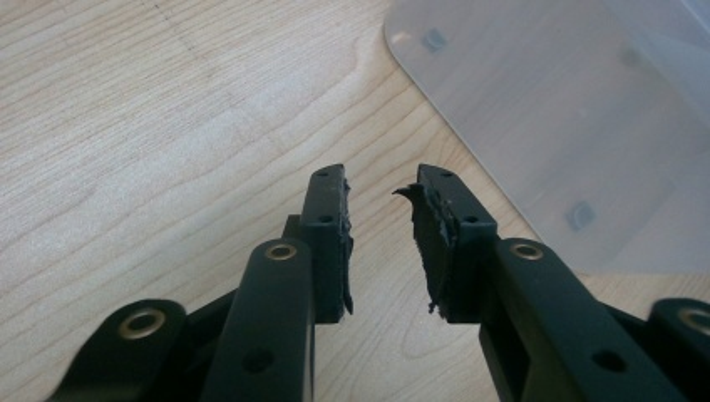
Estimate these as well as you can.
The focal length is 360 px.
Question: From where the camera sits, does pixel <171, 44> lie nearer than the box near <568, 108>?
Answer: yes

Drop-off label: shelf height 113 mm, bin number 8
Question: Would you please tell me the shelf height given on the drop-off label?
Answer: The shelf height given on the label is 113 mm.

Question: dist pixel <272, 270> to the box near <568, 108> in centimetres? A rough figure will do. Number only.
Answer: 20

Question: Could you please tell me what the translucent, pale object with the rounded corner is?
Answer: It looks like a clear plastic container or lid resting on the wooden surface.

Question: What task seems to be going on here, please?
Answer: The gripper is open and empty near a plastic object, so it isn't clear which task is under way.

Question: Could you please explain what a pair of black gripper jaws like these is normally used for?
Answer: They are normally used for grasping and holding objects so they can be moved.

